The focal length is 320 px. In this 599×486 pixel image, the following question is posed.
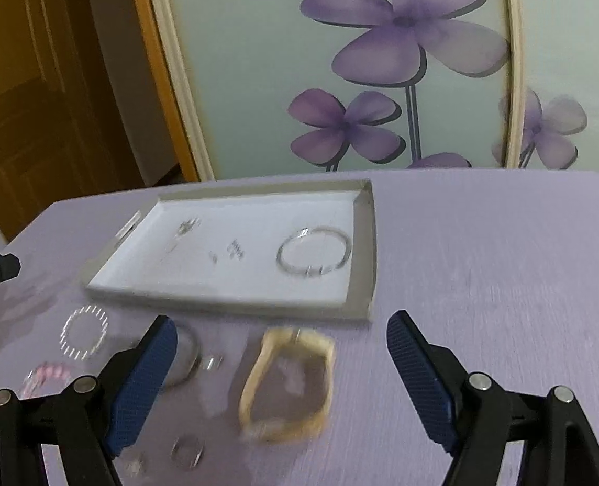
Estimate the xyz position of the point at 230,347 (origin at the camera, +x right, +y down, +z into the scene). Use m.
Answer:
(-0.051, 0.079, 0.230)

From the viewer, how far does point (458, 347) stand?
19.9 cm

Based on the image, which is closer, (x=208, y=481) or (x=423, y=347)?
(x=423, y=347)

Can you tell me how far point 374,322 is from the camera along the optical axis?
231mm

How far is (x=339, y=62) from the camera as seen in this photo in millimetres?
614

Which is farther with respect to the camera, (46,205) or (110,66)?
(110,66)

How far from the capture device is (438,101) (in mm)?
627

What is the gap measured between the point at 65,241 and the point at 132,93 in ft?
5.991

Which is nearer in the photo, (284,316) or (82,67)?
(284,316)

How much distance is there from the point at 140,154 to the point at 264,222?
190.0 cm

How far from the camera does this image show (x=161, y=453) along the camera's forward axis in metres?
0.160

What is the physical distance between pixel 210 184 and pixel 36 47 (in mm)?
1428

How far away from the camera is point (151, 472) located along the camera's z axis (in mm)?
149

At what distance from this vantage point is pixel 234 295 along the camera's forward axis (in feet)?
0.898

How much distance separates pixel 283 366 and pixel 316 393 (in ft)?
0.104

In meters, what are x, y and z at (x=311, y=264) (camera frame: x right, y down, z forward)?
(0.011, 0.020, 0.292)

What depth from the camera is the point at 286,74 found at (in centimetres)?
64.7

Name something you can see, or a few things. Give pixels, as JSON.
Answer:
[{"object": "yellow bangle", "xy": [289, 392]}]
